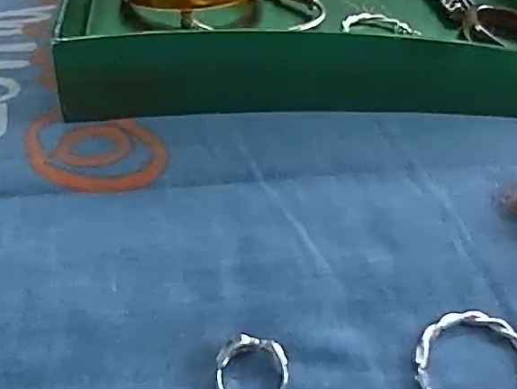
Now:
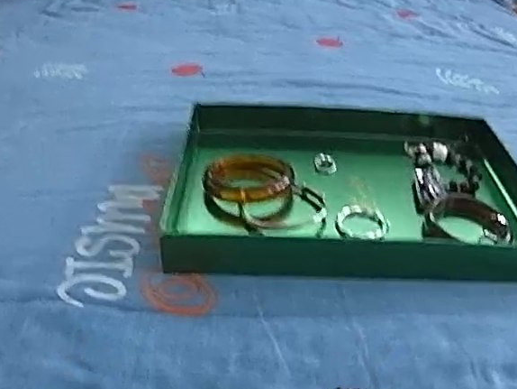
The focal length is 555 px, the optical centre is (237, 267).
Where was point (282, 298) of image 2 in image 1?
[291, 145]
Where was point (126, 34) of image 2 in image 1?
out of view
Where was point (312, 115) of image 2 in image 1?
out of view
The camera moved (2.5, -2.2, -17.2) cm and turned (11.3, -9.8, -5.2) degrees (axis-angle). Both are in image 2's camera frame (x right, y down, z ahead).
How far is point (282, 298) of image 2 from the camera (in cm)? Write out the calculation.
Same point in image 1: (291, 145)
Lens distortion: small
Corrected for the turn = (291, 145) rotated by (-11.3, 9.8, 5.2) degrees = (393, 264)
Shift in x = 393 − 282 = 111 px
Pixels from centre = 393 − 237 = 156 px
Depth = (focal length × move right − pixels from centre × move ahead) / shift = (555 × 2.5 − 156 × (-17.2)) / 111 = (1387.5 − (-2683.2)) / 111 = 4070.7 / 111 = 36.7 cm
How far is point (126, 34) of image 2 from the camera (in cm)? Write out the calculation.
Same point in image 1: out of view, so can't triangulate
Estimated depth ≈ 84.1 cm
